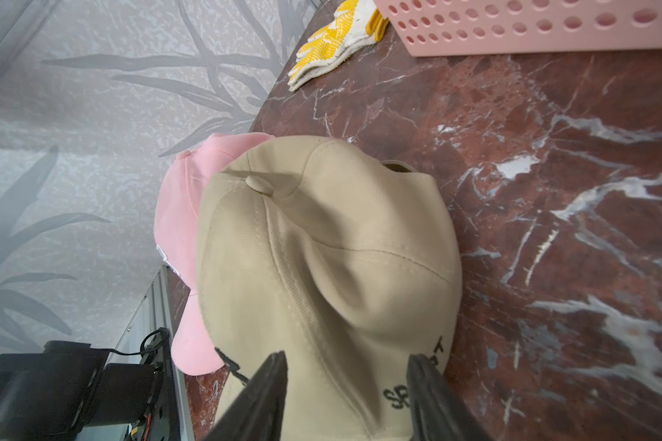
find the forward offset of the pink cap at [197, 360] from the fingertips along the gripper's axis
Report lengths in centimetres. Just the number.
11.7
What's the sideways correction so the jaws line up with the pink cap at [197, 360] (centimetres)?
16.4 left
Compute the distance between the fingertips and the baseball cap at [329, 262]. Report lengths in centimetres. Just the number.
4.0
Report the depth value at the pink perforated basket at [440, 26]. Report lengths in centimetres. Just the number.
20.4
What left-right shift would put the TCP in line with the pink perforated basket at [440, 26] (centimetres)?
7.6 right
